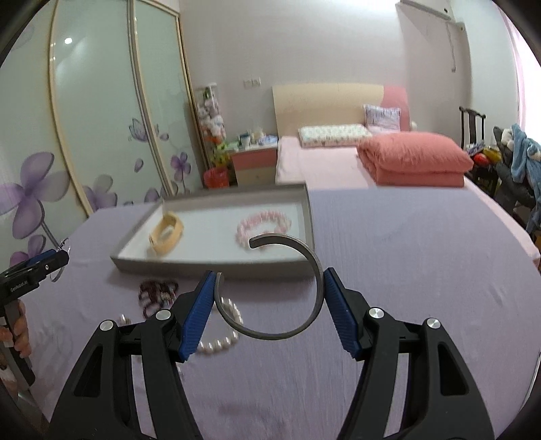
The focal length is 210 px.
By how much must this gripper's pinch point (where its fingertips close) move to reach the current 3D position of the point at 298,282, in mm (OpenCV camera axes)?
(32, 38, 109)

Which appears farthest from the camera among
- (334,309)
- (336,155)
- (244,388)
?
(336,155)

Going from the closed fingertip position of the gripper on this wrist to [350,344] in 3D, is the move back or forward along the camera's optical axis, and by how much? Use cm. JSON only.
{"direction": "back", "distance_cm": 6.3}

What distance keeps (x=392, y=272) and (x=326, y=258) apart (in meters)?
0.091

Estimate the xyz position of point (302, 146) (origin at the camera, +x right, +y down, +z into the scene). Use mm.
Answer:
(281, -642, 1745)

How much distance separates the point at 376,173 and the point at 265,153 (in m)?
1.106

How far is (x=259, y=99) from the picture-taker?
6.307 feet

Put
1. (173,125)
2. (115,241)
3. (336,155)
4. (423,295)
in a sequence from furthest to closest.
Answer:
(173,125) → (336,155) → (115,241) → (423,295)

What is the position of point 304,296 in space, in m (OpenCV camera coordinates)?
(0.038, 0.086, 0.221)

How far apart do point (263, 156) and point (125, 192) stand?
1.261m

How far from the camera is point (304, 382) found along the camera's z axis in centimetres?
13.9

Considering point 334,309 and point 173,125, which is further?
point 173,125

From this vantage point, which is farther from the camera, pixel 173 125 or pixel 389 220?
pixel 173 125

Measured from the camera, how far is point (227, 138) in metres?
2.176

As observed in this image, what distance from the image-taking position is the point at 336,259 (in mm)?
260

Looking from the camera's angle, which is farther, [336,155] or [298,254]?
[336,155]

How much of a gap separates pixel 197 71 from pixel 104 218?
6.756 feet

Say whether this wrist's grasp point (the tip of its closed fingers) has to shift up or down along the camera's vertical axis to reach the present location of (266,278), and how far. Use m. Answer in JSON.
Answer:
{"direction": "down", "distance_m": 0.033}

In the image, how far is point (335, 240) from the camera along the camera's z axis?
0.291 metres

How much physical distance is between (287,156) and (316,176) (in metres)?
0.467

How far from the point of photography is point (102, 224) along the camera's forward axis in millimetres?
464

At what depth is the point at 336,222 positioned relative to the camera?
32.6 centimetres

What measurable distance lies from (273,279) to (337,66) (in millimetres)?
2255

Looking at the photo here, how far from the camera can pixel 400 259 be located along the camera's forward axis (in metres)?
0.237

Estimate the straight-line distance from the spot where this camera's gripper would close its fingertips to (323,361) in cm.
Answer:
10.6

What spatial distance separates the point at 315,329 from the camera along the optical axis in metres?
0.184

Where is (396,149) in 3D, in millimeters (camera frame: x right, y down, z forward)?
(676, -374, 929)
